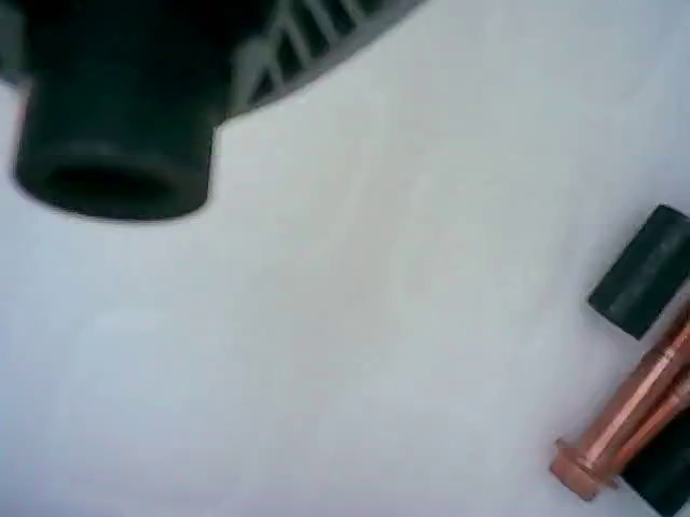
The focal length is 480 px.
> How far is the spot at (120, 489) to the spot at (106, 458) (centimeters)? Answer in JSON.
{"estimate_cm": 1.8}
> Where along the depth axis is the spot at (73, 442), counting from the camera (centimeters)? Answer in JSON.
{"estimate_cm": 26.3}
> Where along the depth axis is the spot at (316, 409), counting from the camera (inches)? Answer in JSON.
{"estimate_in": 10.3}
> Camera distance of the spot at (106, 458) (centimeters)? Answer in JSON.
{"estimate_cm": 26.0}
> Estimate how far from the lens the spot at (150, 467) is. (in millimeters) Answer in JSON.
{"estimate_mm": 258}
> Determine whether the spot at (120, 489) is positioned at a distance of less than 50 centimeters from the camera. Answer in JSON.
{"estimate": true}
